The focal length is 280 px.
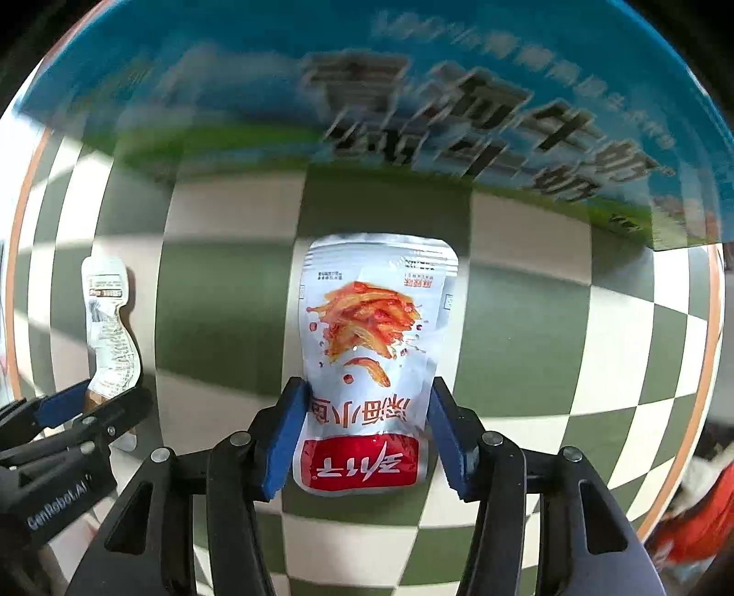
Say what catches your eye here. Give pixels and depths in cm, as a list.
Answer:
- white packet (374, 330): 9.9 cm

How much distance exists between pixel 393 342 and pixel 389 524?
0.103 metres

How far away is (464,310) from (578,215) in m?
0.081

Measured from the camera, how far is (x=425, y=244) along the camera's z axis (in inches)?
3.89

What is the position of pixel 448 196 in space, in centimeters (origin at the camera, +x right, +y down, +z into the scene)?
(3.6, -4.9, 11.0)

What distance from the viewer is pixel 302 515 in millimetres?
118

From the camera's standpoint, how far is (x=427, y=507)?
0.390 feet

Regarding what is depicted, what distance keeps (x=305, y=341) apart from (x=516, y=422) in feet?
0.346

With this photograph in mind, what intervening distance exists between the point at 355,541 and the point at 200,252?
17.0 cm

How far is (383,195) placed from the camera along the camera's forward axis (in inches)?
4.33

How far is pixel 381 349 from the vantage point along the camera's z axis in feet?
0.328

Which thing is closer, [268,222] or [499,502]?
[499,502]

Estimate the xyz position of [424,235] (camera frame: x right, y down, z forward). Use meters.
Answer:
(0.024, -0.031, 0.111)

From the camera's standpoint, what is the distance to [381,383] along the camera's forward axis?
3.95 inches

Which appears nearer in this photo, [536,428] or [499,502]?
[499,502]

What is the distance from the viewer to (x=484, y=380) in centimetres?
11.5

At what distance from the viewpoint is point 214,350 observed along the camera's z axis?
11.4 cm
